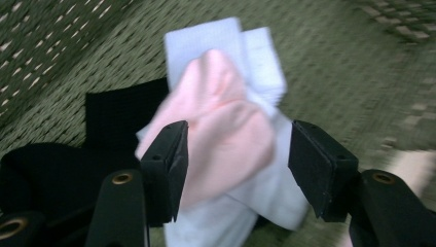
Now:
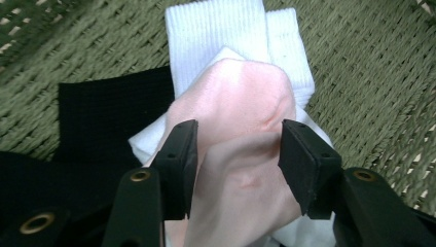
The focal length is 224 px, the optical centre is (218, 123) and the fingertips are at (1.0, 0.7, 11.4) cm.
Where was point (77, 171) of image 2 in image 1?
[99, 155]
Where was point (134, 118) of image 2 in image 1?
[140, 118]
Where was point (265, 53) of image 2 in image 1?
[243, 63]
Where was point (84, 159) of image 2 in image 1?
[104, 148]
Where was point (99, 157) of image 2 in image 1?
[115, 147]
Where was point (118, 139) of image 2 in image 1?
[129, 133]
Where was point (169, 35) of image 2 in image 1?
[167, 53]
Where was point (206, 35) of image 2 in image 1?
[195, 52]
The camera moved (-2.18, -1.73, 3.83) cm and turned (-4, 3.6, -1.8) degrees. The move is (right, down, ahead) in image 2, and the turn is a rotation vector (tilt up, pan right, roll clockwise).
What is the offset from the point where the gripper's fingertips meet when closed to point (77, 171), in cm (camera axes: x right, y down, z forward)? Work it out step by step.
Match in image 1: (99, 155)
Lens distortion: small
Corrected for the turn = (99, 155) rotated by (4, -3.6, 1.8) degrees = (80, 136)
Parallax in y = 136 - 171 = -35 px
Pixels from centre = 136 - 123 = 13 px
Depth = (focal length × move down - pixels from centre × move ahead) / parallax = (224 × (-1.73) - 13 × 3.83) / (-35) = (-387.52 - 49.79) / (-35) = -437.31 / (-35) = 12.5 cm
Right of the camera = (x - centre x) × depth / focal length = (77 - 218) × 12.5 / 224 = -7.9 cm
Down from the camera = (y - centre y) × depth / focal length = (171 - 123) × 12.5 / 224 = 2.7 cm
From the fingertips = (right, down, depth) - fingertips = (-7.9, 2.7, 12.5) - (1.0, 0.7, 11.4) = (-8.9, 2.0, 1.1) cm
Between the fingers? no
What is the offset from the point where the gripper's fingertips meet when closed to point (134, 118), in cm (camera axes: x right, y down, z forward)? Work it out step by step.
Match in image 1: (140, 118)
Lens distortion: small
Corrected for the turn = (140, 118) rotated by (4, -3.6, 1.8) degrees = (124, 99)
Parallax in y = 99 - 118 = -19 px
Pixels from centre = 99 - 123 = -24 px
Depth = (focal length × move down - pixels from centre × move ahead) / parallax = (224 × (-1.73) - (-24) × 3.83) / (-19) = (-387.52 - (-91.92)) / (-19) = -295.6 / (-19) = 15.6 cm
Right of the camera = (x - centre x) × depth / focal length = (134 - 218) × 15.6 / 224 = -5.8 cm
Down from the camera = (y - centre y) × depth / focal length = (118 - 123) × 15.6 / 224 = -0.3 cm
From the fingertips = (right, down, depth) - fingertips = (-5.8, -0.3, 15.6) - (1.0, 0.7, 11.4) = (-6.8, -1.0, 4.2) cm
Between the fingers? no
